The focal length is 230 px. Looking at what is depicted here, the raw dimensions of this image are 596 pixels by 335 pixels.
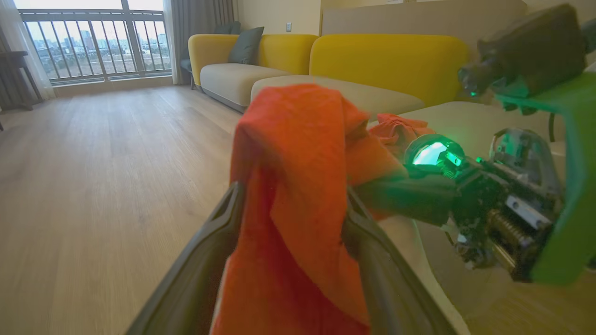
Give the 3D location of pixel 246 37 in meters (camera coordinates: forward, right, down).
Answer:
(2.692, -0.585, -1.462)

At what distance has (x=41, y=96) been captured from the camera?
254.4cm

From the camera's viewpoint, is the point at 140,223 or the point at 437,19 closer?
the point at 140,223

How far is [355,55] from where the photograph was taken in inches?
68.19

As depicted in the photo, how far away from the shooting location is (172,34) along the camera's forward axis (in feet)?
10.555

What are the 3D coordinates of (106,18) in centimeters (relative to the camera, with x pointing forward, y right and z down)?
(301.9, -261.6, -196.5)

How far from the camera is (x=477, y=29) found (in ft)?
4.506

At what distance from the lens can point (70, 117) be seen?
1993 millimetres

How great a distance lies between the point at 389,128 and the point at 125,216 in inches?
40.23

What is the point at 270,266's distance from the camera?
122 millimetres

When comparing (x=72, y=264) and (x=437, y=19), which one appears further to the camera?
(x=437, y=19)

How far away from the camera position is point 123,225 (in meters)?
0.848

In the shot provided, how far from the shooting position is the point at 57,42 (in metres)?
2.733

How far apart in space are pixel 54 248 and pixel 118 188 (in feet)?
1.203

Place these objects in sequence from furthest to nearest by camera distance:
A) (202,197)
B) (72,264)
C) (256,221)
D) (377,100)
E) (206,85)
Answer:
(206,85)
(377,100)
(202,197)
(72,264)
(256,221)

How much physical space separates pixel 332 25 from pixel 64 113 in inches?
108.92

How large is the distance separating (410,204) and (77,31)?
4368 millimetres

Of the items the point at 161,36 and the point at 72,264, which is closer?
the point at 72,264

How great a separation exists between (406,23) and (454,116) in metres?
1.219

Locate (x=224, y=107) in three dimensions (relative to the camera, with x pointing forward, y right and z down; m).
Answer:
(2.335, -0.730, -0.546)

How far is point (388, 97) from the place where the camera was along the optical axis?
121.7 cm

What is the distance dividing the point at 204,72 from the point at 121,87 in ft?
4.933

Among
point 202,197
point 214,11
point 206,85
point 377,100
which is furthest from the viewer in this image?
point 214,11
